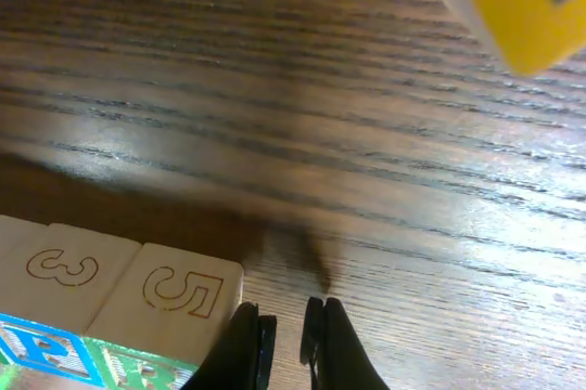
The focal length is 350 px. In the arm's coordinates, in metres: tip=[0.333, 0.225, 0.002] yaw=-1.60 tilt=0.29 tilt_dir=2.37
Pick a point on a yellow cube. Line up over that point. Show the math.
Yellow cube: at (540, 26)
Where the gripper would land: (273, 289)
Offset right in the image ~ 0.040 m
Offset up in the image ~ 0.073 m
Image right, in the arm's axes = (cos(yaw), sin(yaw)) = (cos(-1.60), sin(-1.60)) = (-0.029, -1.000)
Image up, in the arm's axes = (-sin(yaw), cos(yaw)) = (1.000, -0.029)
Move = offset right * image right + offset up * image up = 0.040 * (-0.029, -1.000) + 0.073 * (1.000, -0.029) = (0.072, -0.042) m
Goal = tip + move = (0.333, 0.225) + (0.072, -0.042) = (0.405, 0.183) m
Length of the move = sqrt(0.072**2 + (-0.042)**2) = 0.083 m
Lined up before the move (within 0.02 m)? 0.083 >= 0.02, so no
